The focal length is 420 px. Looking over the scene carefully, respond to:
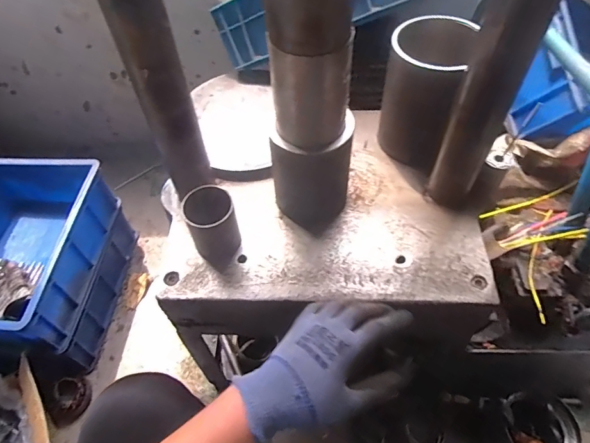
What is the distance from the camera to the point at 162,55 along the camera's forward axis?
45.4 centimetres

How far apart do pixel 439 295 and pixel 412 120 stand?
0.853 feet

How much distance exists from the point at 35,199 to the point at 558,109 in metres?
1.135

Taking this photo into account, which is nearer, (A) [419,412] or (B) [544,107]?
(B) [544,107]

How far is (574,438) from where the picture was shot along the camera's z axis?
0.709 m

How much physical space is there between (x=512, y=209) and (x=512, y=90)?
0.329 meters

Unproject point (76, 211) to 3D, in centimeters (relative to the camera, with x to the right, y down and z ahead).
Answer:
(-46.1, -2.1, 87.4)

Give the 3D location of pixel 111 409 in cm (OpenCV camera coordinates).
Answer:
(-20.0, 20.4, 45.9)

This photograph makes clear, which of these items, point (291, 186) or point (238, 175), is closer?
point (291, 186)

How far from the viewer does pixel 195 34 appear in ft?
3.393

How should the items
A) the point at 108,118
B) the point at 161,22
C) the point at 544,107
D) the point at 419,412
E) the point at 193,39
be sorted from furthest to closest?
the point at 108,118 → the point at 193,39 → the point at 419,412 → the point at 544,107 → the point at 161,22

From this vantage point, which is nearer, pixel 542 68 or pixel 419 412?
pixel 542 68

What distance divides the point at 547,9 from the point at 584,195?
0.312 m

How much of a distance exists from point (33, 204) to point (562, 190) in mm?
1136

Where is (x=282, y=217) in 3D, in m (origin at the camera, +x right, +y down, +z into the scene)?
(-0.019, -0.007, 0.642)

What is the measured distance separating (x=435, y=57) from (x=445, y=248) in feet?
0.932

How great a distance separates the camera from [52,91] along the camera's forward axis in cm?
119.3

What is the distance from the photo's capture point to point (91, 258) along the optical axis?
93.5 centimetres

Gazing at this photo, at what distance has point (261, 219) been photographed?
77.3cm

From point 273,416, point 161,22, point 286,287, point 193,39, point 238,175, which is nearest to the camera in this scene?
point 273,416

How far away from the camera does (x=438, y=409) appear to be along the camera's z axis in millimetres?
839

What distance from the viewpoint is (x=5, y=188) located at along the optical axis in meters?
0.964

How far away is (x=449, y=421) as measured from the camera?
84.4cm
